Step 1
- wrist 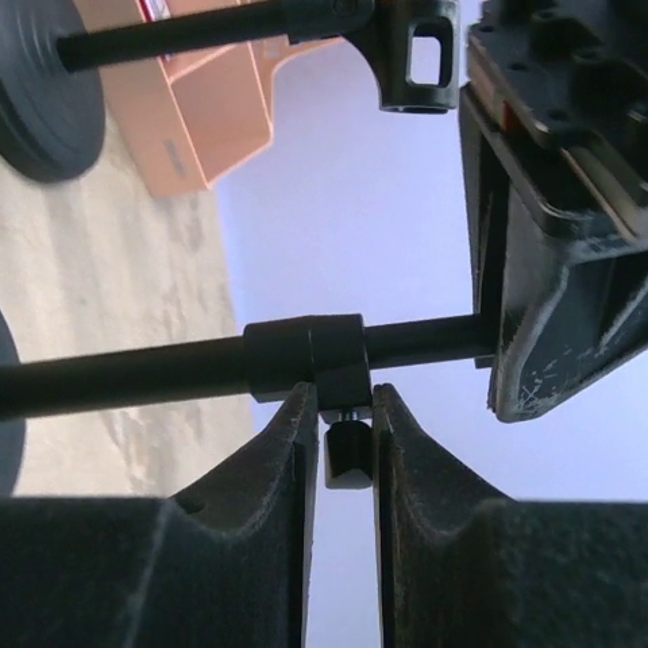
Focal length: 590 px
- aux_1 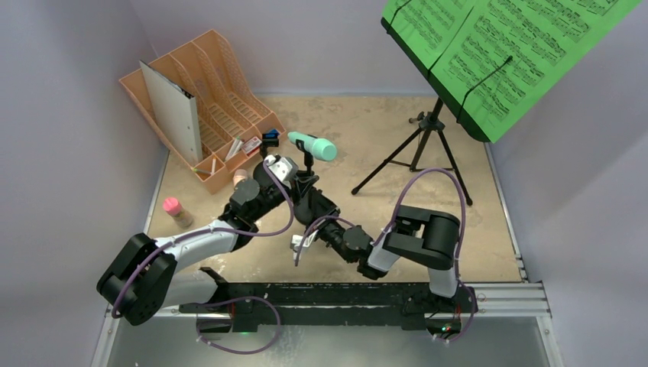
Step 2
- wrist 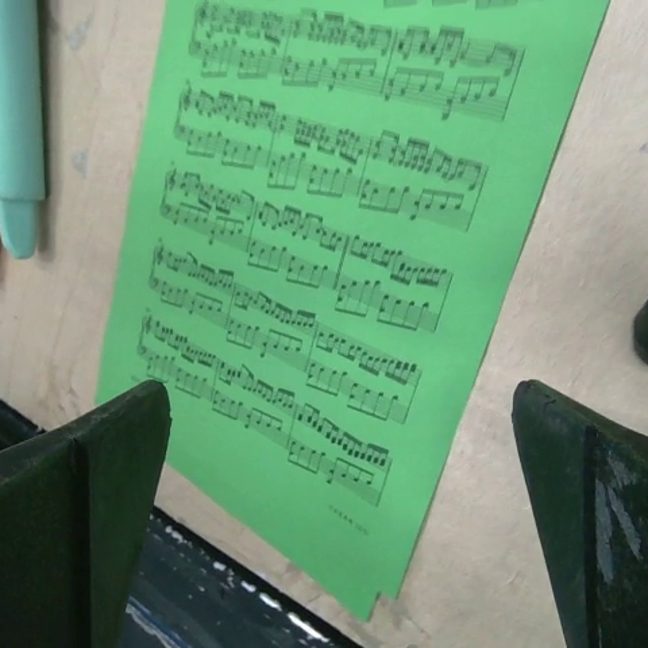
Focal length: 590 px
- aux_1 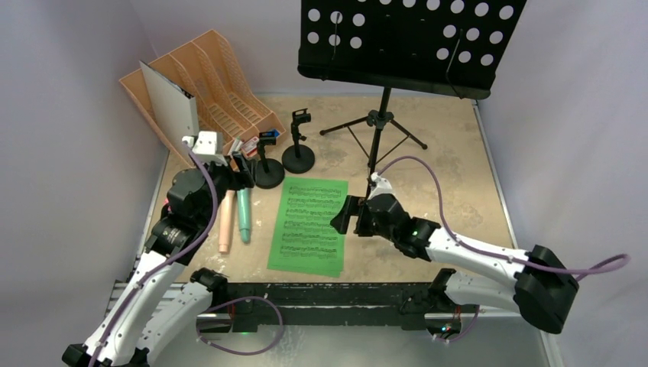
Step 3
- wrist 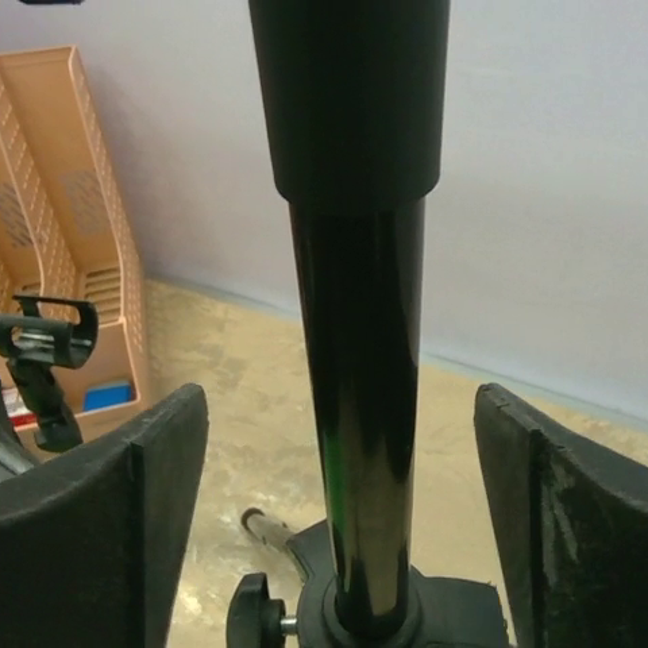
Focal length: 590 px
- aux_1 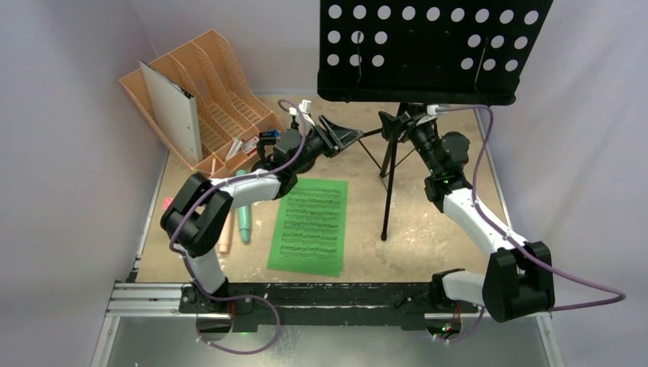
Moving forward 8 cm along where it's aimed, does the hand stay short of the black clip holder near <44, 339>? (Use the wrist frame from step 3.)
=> Yes.
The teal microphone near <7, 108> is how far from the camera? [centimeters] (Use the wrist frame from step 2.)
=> Depth: 33.1 cm.
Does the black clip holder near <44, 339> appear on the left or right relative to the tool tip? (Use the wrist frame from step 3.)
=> Hmm, left.
